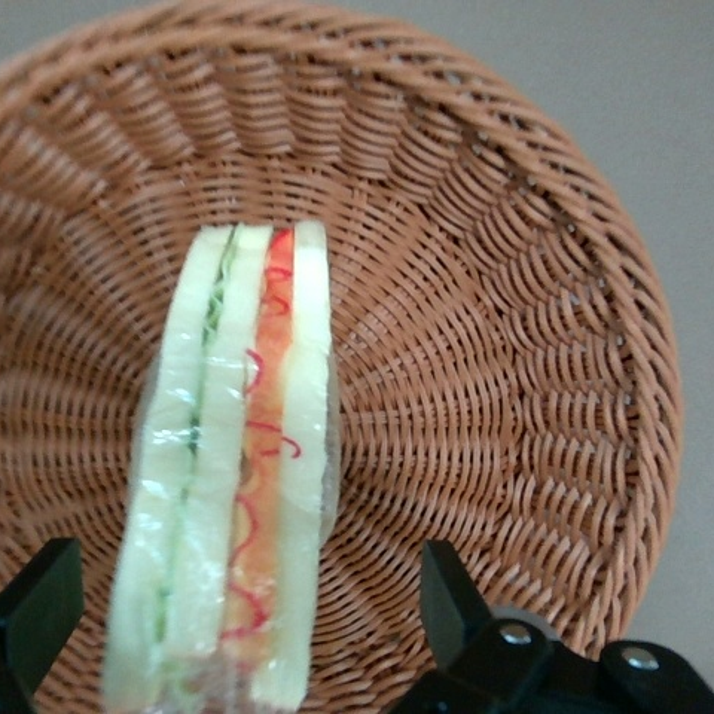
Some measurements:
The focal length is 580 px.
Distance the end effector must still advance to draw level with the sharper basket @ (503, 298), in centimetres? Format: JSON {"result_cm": 7.1}
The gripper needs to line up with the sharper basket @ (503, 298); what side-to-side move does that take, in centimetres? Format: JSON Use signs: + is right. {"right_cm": 9.2}
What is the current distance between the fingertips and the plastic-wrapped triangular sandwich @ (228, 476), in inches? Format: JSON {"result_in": 1.3}
